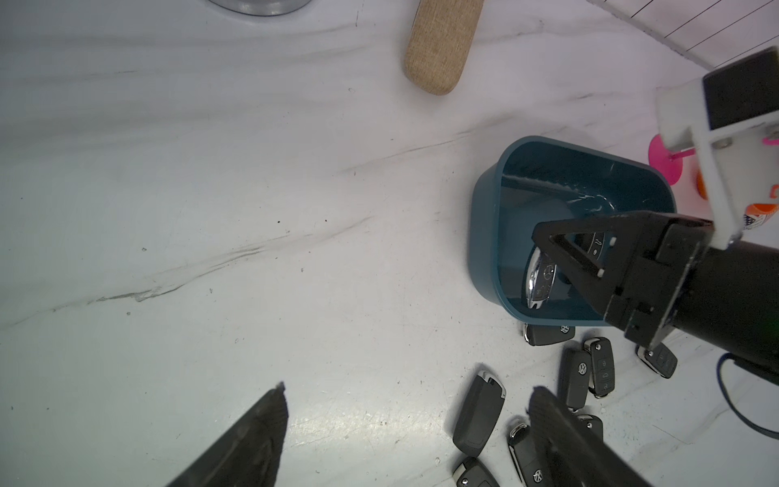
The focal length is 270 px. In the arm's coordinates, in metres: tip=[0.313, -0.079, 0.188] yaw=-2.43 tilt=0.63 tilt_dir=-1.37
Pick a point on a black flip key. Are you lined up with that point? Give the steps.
Black flip key: pixel (539, 335)
Going straight down, the gripper lands at: (335, 313)
Gap right in the image ≈ 0.227 m
Gap up in the image ≈ -0.035 m
Image right, in the arm's axes = (cos(yaw), sin(yaw)) = (cos(-2.43), sin(-2.43)) = (-0.757, -0.653)
Image up, in the arm's axes = (-sin(yaw), cos(yaw)) = (0.653, -0.757)
Move = gap right * image right + gap up * image up = 0.227 * (-0.757, -0.653) + (-0.035) * (0.653, -0.757) = (-0.195, -0.122) m
Target = tip + move = (0.313, -0.079) + (-0.195, -0.122) = (0.118, -0.201) m
Distance to move = sqrt((-0.195)^2 + (-0.122)^2) = 0.230 m
Lined up (within 0.02 m)? 0.230 >= 0.02, so no
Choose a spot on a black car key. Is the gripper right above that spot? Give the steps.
Black car key: pixel (483, 404)
Going straight down, the gripper lands at: (335, 313)
Gap right in the image ≈ 0.149 m
Gap up in the image ≈ -0.094 m
Image right, in the arm's axes = (cos(yaw), sin(yaw)) = (cos(-2.43), sin(-2.43)) = (-0.757, -0.653)
Image up, in the arm's axes = (-sin(yaw), cos(yaw)) = (0.653, -0.757)
Move = gap right * image right + gap up * image up = 0.149 * (-0.757, -0.653) + (-0.094) * (0.653, -0.757) = (-0.174, -0.026) m
Target = tip + move = (0.313, -0.079) + (-0.174, -0.026) = (0.139, -0.105) m
Distance to move = sqrt((-0.174)^2 + (-0.026)^2) = 0.176 m
Lined up (within 0.02 m)? 0.176 >= 0.02, so no
